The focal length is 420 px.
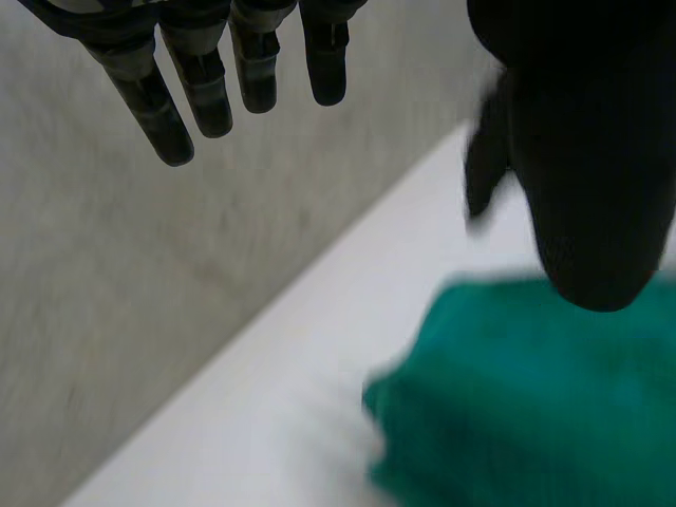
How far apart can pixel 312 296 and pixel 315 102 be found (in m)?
0.349

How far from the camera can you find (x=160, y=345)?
596mm

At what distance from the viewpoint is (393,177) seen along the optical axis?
814mm

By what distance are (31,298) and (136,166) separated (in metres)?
0.217

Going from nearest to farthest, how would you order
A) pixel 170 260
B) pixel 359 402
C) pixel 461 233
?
pixel 359 402, pixel 461 233, pixel 170 260

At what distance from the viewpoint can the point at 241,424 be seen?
1.408 feet

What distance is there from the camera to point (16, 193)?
510 millimetres

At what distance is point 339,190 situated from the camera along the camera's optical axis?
29.55 inches

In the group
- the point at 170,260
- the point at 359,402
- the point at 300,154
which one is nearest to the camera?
the point at 359,402

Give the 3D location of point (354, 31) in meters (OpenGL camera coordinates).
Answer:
(0.028, 0.420, -0.766)

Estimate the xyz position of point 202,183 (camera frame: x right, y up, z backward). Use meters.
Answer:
(-0.207, 0.112, -0.626)

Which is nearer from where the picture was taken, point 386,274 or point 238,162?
point 386,274

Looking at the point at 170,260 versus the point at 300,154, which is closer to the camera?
the point at 170,260

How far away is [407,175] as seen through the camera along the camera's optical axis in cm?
82.8

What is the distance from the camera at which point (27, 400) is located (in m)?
0.517

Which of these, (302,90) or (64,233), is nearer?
(64,233)

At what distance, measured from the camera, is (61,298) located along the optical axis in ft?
1.753

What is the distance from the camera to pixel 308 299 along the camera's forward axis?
0.601 metres

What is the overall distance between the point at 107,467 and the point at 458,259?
52.5cm

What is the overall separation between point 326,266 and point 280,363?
0.715ft

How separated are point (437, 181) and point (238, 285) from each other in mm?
367

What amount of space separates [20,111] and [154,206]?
0.189 metres

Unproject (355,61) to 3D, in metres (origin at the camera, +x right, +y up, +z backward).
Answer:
(0.030, 0.363, -0.767)
